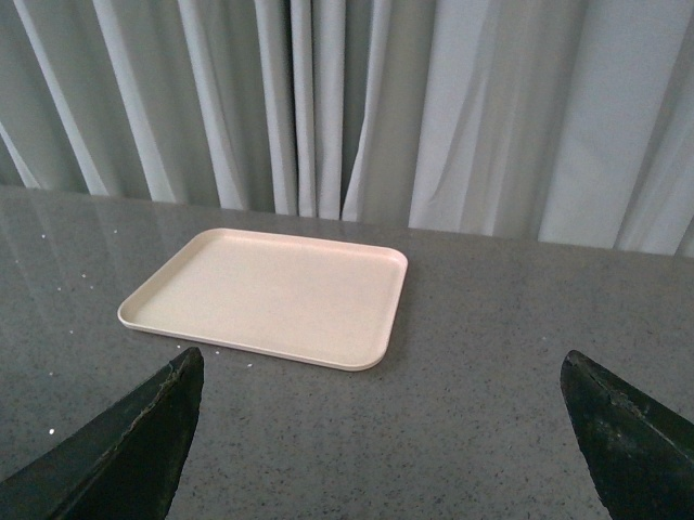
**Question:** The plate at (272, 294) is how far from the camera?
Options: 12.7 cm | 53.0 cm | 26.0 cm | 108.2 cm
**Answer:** 53.0 cm

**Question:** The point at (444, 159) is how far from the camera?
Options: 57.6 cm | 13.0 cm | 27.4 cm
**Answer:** 57.6 cm

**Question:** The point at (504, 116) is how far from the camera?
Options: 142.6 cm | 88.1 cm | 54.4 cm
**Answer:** 54.4 cm

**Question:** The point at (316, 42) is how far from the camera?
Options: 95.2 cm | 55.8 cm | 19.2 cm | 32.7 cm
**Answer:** 55.8 cm

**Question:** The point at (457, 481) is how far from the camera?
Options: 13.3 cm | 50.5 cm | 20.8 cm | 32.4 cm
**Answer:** 32.4 cm

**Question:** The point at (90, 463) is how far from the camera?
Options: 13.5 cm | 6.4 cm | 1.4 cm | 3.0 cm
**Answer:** 6.4 cm

